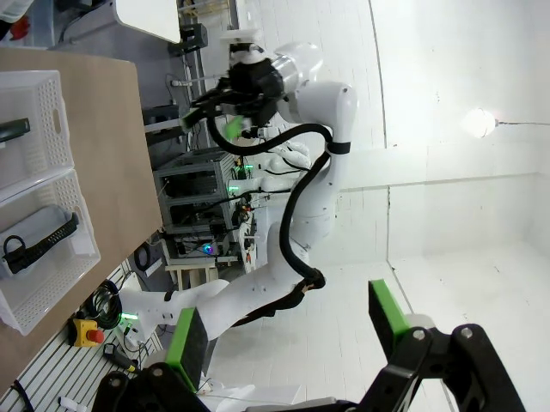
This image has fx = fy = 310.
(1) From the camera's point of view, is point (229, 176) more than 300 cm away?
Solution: No.
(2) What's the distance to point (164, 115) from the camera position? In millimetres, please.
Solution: About 2506 mm.
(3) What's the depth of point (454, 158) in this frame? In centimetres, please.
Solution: About 338.3 cm.
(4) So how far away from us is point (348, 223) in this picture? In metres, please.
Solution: About 3.932 m.
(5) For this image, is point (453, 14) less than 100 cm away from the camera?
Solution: No.
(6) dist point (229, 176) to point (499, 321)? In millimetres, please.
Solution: About 3005 mm.
